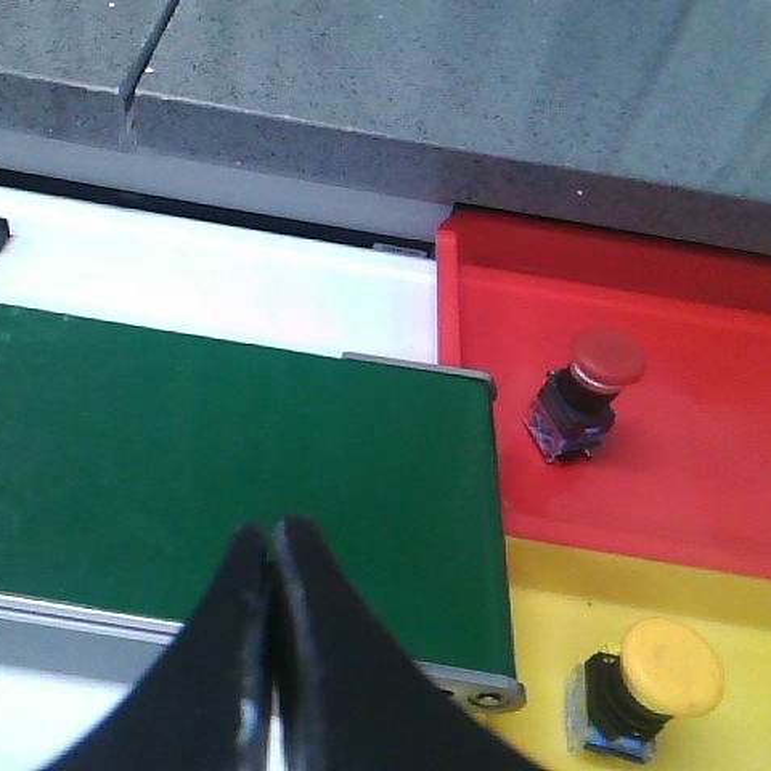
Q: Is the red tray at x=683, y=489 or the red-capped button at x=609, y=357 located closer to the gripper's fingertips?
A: red-capped button
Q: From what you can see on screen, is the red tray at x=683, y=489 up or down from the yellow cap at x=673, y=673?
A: up
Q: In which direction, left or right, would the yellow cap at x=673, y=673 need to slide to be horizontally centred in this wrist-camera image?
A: left
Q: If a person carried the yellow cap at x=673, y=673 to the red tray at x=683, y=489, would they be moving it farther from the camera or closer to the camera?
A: farther
